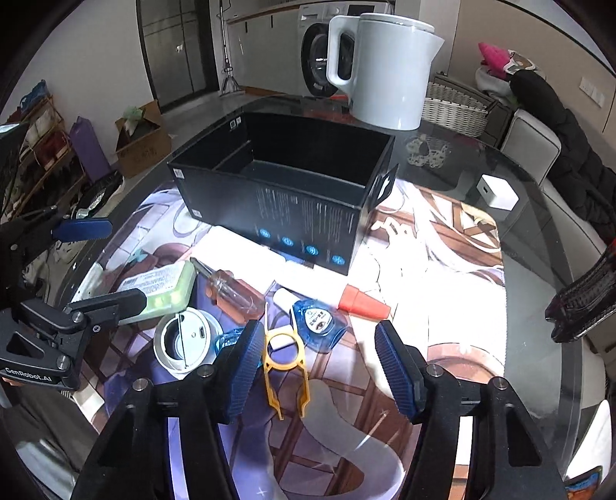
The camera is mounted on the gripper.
Q1. Would pushing the white kettle away from the small white cube seen at (497, 196) send it rightward in this image?
A1. No.

Q2. Suppose someone insists the orange cap seen at (362, 302) is not closer to the camera than the white kettle. Are they right or wrong?
A2. Wrong.

Q3. Would the pale green labelled case seen at (162, 289) be right of centre in a horizontally flipped copy of this image?
A3. Yes.

Q4. If they were exactly equal in size, which would fill less of the frame: the white kettle or the orange cap seen at (362, 302)?
A4. The white kettle.

Q5. Suppose a light puff of air blows the blue bottle seen at (318, 321) slightly toward the camera's right. Do the blue bottle seen at (318, 321) and the small white cube seen at (497, 196) end up closer together or further apart?
A5. Closer together.

